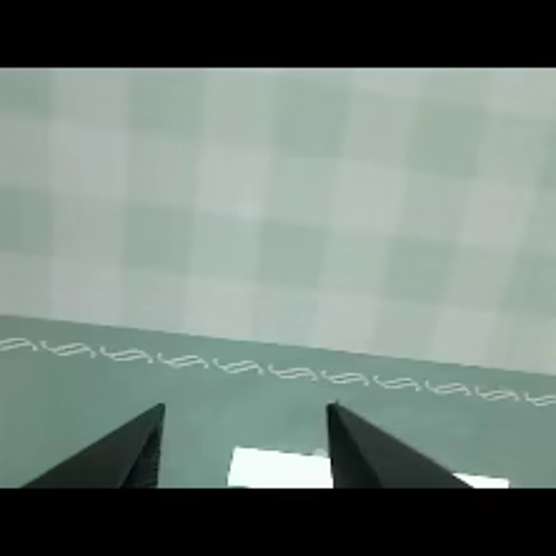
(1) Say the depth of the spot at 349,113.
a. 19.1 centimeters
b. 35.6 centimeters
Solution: b
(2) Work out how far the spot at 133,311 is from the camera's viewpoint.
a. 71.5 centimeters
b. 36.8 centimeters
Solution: b
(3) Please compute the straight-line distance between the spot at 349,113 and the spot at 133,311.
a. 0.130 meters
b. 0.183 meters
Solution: b
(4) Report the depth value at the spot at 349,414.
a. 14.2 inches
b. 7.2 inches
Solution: b
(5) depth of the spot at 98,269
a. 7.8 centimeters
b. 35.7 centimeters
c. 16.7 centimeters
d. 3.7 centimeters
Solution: b
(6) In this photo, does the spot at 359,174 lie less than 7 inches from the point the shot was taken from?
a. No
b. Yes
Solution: a
